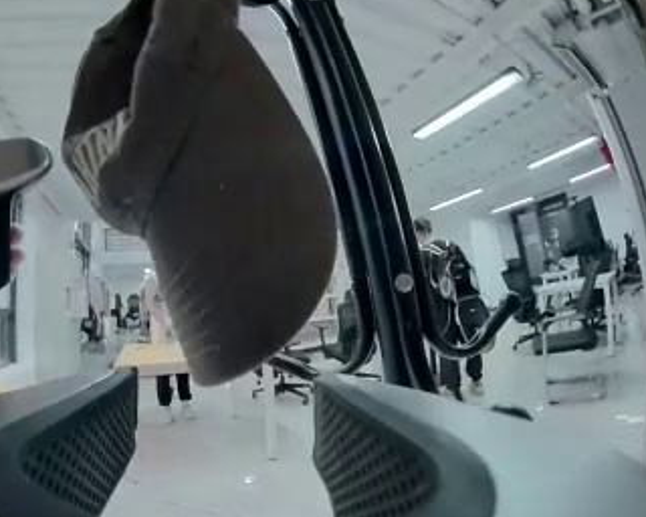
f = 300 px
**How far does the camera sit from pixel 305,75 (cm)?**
23.2 centimetres

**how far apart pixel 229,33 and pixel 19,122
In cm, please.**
342.3 centimetres

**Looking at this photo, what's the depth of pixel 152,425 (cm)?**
241.2 centimetres

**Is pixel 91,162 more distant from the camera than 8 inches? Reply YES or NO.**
NO

